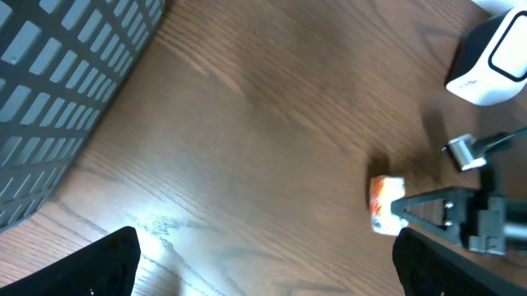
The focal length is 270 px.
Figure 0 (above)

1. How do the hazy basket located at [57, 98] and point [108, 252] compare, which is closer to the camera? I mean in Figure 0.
point [108, 252]
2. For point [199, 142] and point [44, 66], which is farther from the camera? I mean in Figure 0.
point [199, 142]
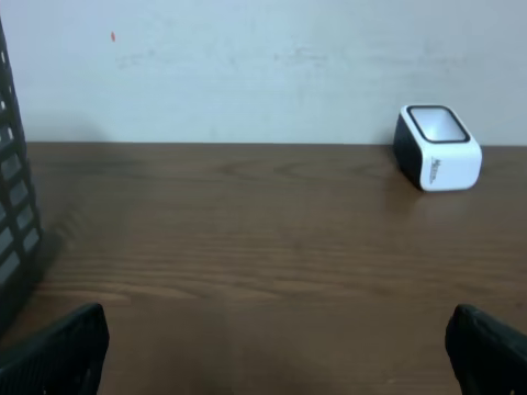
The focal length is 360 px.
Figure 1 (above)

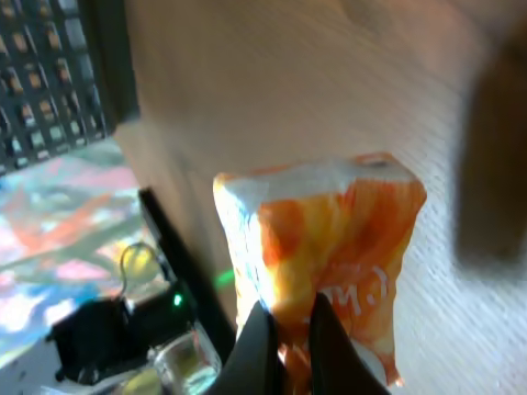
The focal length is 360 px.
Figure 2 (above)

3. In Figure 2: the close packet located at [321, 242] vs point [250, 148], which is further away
point [250, 148]
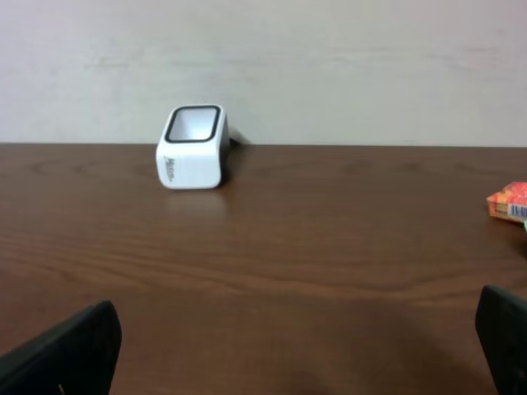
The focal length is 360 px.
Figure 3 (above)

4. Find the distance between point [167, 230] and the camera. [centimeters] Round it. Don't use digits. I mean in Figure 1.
forty centimetres
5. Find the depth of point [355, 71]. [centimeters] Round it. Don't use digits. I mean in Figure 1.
fifty-four centimetres
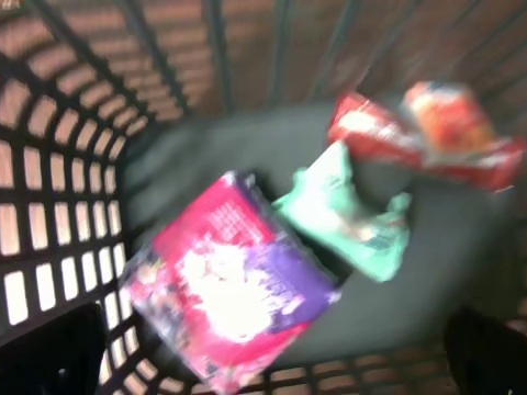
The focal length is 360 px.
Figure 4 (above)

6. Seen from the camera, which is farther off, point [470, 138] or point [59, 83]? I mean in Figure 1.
point [59, 83]
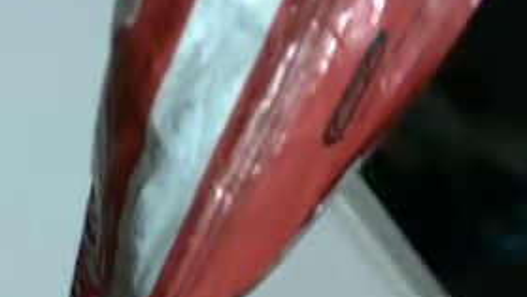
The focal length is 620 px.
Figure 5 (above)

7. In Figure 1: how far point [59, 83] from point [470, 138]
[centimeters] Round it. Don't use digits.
fifty-nine centimetres
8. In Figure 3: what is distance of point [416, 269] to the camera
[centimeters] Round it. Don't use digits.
thirty-three centimetres
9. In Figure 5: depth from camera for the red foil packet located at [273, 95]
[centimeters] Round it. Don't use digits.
eight centimetres
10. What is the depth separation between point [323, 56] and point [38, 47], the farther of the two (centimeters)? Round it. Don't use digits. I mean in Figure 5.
thirty-seven centimetres
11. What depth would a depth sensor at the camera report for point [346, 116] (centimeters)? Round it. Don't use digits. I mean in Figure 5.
eight centimetres
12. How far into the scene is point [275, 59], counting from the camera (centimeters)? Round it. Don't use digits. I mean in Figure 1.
fifty-three centimetres
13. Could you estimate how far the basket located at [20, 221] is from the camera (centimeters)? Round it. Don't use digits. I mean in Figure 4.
twenty centimetres
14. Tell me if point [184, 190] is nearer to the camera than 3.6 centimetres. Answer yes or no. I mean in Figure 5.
no
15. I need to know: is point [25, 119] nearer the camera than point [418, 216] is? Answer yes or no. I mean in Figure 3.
no
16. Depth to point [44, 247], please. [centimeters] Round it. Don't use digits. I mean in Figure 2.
one hundred sixteen centimetres
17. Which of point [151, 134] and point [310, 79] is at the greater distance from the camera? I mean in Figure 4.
point [151, 134]
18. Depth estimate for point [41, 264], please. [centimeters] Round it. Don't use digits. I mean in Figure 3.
forty centimetres
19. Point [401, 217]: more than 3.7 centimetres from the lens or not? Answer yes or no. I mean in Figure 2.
yes
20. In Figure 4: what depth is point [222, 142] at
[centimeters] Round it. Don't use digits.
thirty-two centimetres
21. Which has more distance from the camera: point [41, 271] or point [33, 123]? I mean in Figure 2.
point [41, 271]
